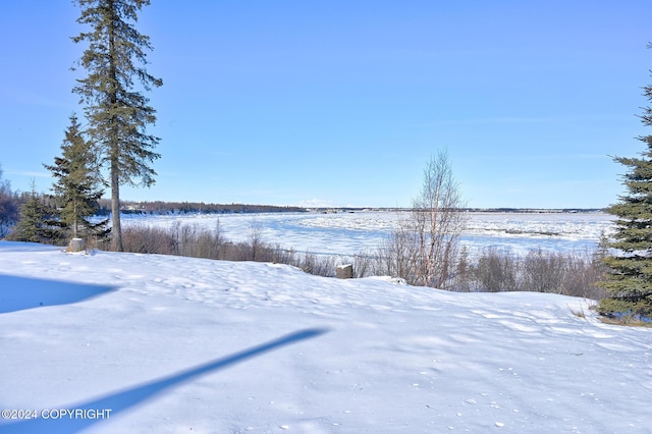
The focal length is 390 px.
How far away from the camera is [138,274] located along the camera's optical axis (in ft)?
31.0

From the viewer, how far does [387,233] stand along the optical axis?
4544 cm

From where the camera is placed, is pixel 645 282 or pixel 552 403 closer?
pixel 552 403

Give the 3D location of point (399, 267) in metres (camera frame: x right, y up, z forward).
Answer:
(4.04, -2.76, 21.08)

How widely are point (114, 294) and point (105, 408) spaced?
15.4ft

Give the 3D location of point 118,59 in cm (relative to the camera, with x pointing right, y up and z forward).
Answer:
(-846, 642, 1573)

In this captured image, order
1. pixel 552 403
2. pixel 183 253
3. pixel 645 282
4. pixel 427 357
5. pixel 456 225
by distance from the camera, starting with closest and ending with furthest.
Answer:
pixel 552 403, pixel 427 357, pixel 645 282, pixel 456 225, pixel 183 253

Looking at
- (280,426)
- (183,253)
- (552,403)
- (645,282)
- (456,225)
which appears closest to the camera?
(280,426)

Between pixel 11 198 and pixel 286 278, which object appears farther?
pixel 11 198

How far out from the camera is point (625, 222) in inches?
302

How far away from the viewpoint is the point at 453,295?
9703 millimetres

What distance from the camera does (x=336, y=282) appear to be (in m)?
10.5

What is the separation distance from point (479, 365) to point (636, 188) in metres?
5.53

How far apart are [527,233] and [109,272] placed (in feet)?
157

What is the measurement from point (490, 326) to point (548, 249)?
29291mm

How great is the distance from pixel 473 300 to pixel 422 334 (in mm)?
4080

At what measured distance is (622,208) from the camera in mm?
7453

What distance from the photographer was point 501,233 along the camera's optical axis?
157 feet

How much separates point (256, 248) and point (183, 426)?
23037 mm

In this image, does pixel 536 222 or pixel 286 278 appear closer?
pixel 286 278

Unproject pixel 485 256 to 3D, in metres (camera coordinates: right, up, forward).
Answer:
(10.43, -2.57, 25.23)

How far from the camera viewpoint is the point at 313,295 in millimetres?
8602

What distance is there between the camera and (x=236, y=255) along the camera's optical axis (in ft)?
82.6
